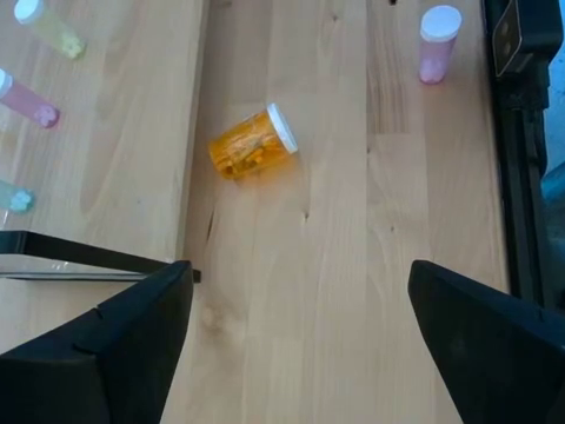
**Question:** If the camera had to dodge the pink bottle located at (2, 88), which way should it dodge, left or right?
a: left b: right
**Answer:** b

**Question:** If a robot asked for the item further left, in the camera's view, chose wrongly, which did it take, the pink bottle located at (2, 88) or the yellowish pill bottle located at (256, 145)?
a: the yellowish pill bottle b: the pink bottle
**Answer:** a

